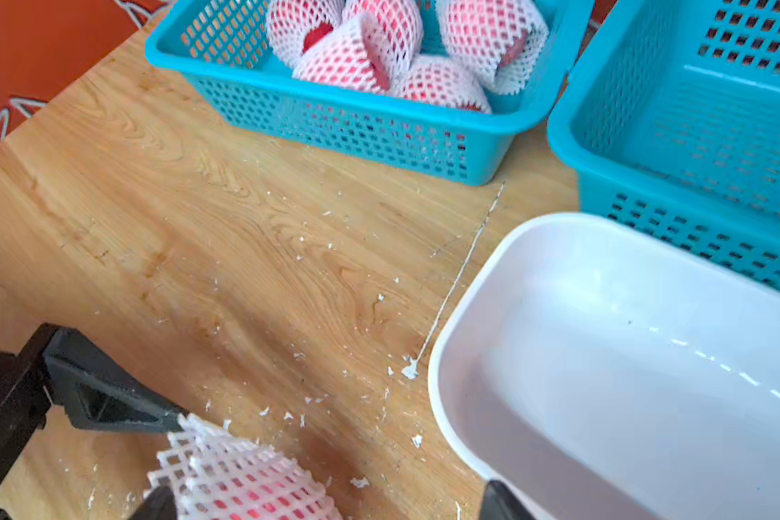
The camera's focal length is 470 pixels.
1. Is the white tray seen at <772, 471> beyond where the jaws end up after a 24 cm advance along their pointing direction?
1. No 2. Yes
1.
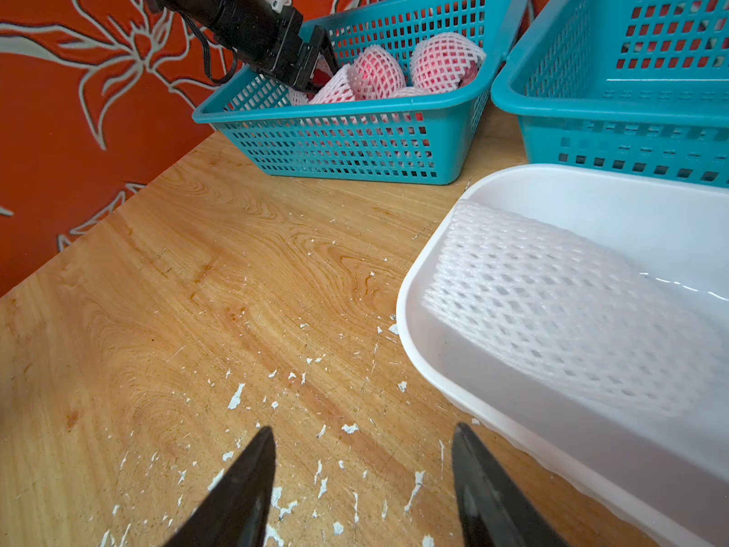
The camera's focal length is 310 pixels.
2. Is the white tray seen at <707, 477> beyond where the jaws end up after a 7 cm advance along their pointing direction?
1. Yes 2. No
2.
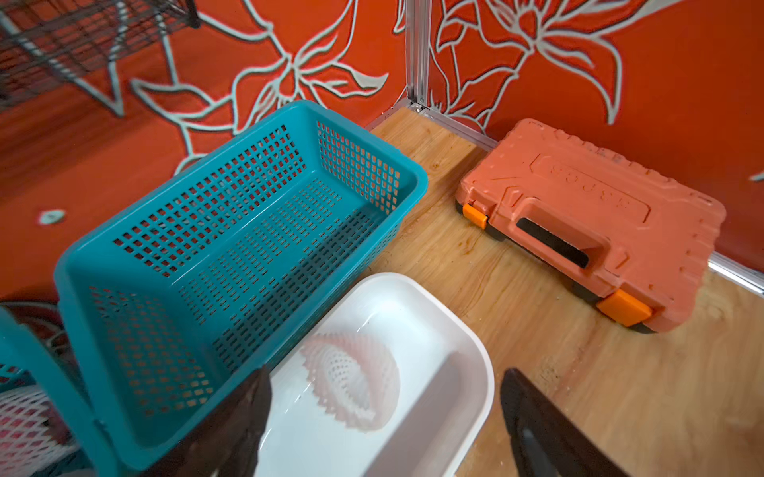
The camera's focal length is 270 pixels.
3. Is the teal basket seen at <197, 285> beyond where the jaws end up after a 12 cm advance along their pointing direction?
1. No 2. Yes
2.
